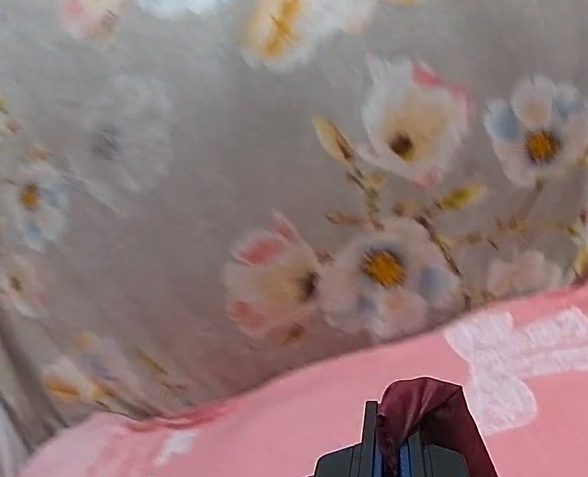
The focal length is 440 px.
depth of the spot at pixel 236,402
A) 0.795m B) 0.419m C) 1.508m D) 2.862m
A) 0.795m
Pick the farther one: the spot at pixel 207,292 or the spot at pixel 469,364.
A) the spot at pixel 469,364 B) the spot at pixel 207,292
B) the spot at pixel 207,292
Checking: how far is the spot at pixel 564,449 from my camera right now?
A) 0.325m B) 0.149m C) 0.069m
A) 0.325m
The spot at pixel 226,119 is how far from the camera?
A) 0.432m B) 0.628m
B) 0.628m
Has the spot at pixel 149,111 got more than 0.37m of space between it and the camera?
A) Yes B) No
A) Yes
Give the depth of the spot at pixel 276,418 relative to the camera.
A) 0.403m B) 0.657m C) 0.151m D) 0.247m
B) 0.657m
